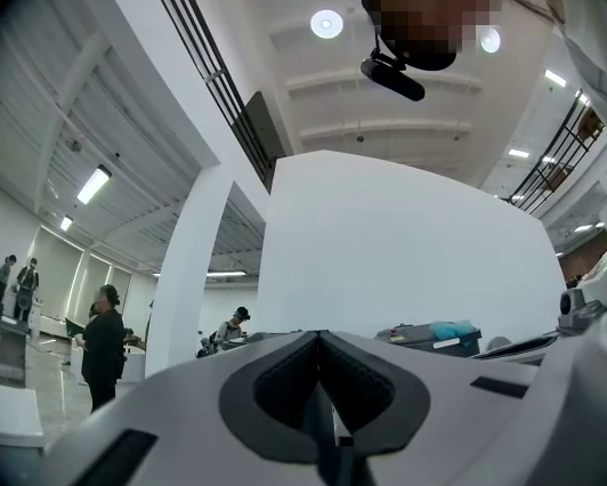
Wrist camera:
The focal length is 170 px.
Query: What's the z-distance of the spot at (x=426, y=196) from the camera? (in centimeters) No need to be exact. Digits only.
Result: 186
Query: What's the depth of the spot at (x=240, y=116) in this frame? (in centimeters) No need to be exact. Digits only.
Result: 203
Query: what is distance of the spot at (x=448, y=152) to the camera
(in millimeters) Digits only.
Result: 4581
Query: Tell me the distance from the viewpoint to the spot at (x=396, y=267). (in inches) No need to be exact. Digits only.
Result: 63
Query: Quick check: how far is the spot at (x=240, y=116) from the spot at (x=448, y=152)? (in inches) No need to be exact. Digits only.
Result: 265
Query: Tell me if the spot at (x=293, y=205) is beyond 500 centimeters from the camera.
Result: no
